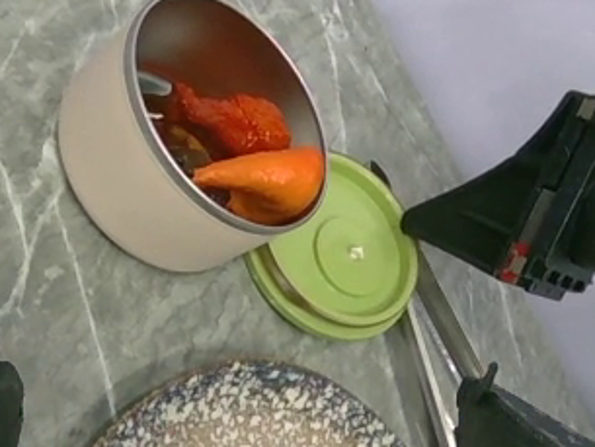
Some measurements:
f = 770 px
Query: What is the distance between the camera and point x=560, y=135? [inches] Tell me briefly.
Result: About 15.3 inches.
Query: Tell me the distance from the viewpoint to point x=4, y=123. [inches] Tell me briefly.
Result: 12.8 inches or so.
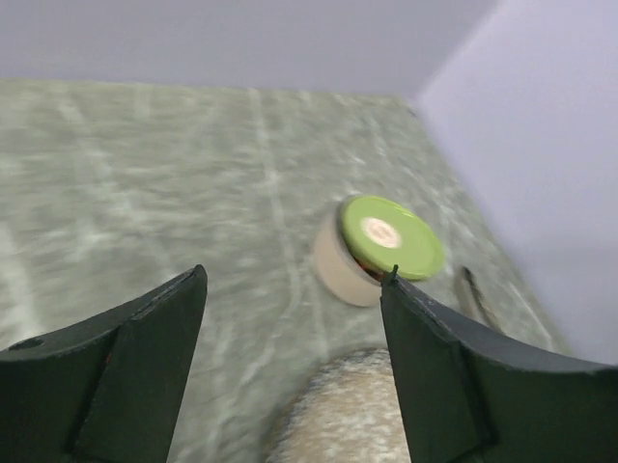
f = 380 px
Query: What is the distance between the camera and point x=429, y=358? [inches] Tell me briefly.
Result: About 3.6 inches.
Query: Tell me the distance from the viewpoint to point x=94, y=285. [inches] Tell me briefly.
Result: 12.4 inches or so.
